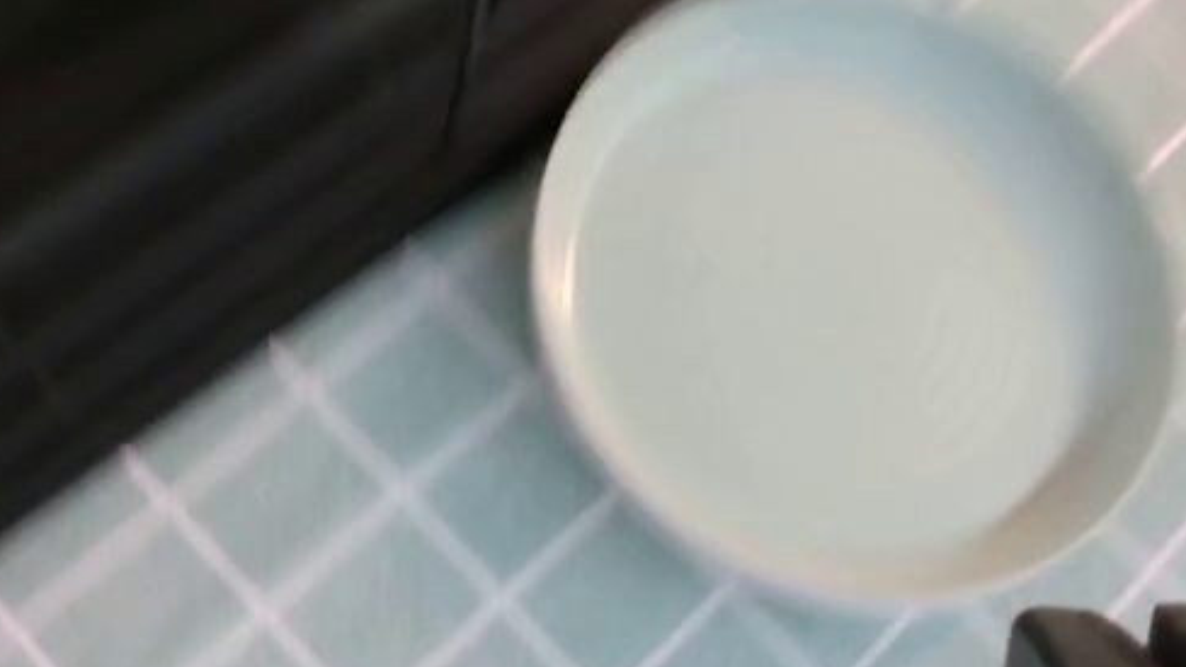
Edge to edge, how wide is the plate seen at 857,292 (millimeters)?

I'd put it at 184 millimeters.

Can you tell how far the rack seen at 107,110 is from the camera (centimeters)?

The depth is 42.3 centimeters.

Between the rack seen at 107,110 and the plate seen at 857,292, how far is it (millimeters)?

roughly 223 millimeters

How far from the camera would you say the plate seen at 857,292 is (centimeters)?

Looks like 43.7 centimeters.

